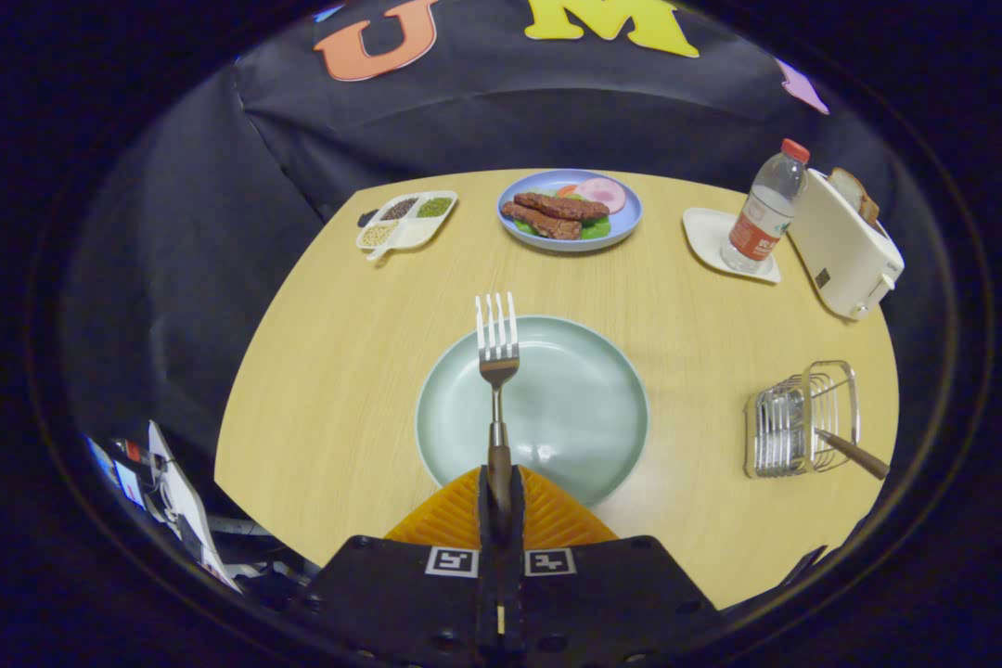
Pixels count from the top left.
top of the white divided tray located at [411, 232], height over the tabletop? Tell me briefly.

Its top is 0.015 m up.

